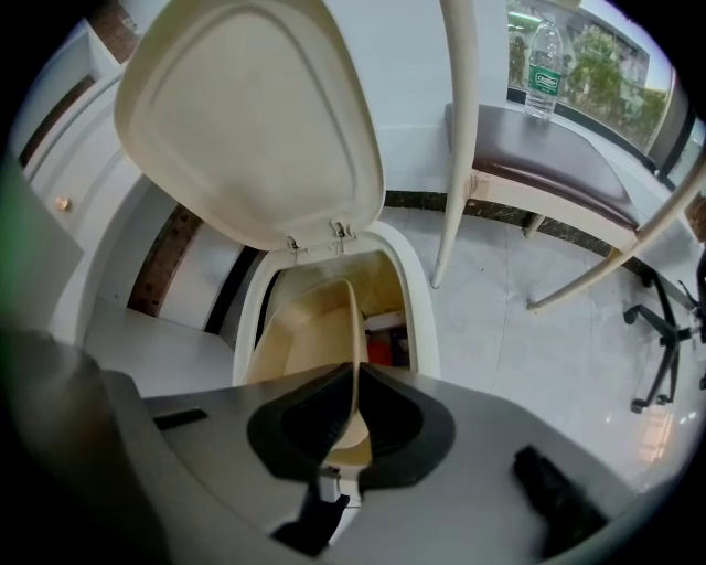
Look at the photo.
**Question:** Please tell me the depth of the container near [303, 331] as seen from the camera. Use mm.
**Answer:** Approximately 196 mm.

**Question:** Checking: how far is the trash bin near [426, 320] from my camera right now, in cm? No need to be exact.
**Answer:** Around 14 cm.

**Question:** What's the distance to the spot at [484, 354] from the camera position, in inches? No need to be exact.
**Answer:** Roughly 14 in from the viewpoint.

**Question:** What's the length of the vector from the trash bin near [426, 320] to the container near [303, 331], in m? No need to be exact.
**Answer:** roughly 0.14 m

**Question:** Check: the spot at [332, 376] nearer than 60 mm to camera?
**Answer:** No

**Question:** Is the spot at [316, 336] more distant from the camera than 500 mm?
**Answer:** No

